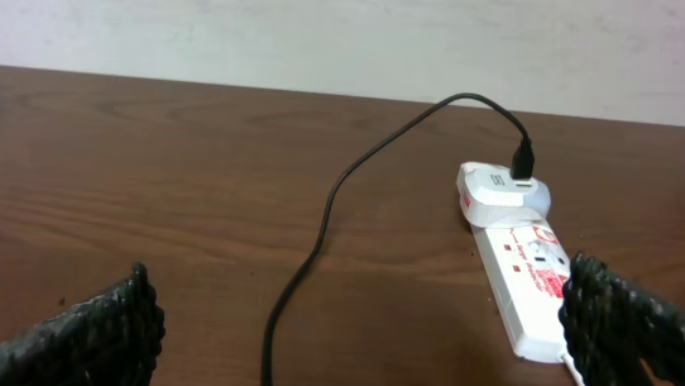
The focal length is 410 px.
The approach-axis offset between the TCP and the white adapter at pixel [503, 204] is 20.9 centimeters.
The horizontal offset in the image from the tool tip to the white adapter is 11.8 centimeters right.
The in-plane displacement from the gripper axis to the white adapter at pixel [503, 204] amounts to 11.8 centimeters right and 9.6 centimeters down.
